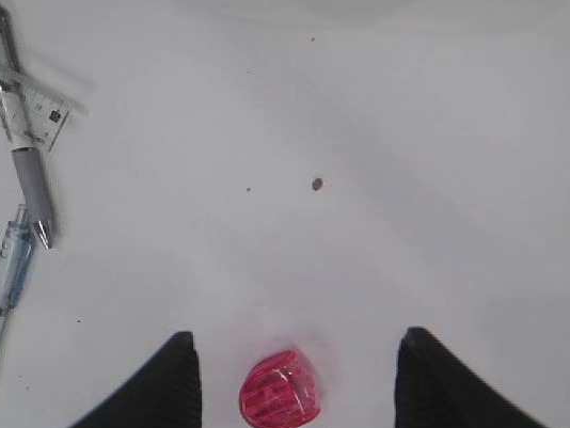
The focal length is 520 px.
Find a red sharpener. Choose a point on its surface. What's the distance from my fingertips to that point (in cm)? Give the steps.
Where the fingertips would meet: at (295, 344), depth ≈ 12.1 cm
Red sharpener: at (280, 392), depth ≈ 27.8 cm
Ahead = object depth − fingertip depth = 27.8 − 12.1 = 15.7 cm
Right of the fingertips ≈ -0.9 cm
Down from the fingertips ≈ 5.8 cm
Distance = √(ahead² + right² + down²) = √(15.7² + (-0.9)² + 5.8²) = 16.8 cm
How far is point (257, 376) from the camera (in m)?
0.278
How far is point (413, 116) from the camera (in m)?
0.271
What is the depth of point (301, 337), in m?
0.289
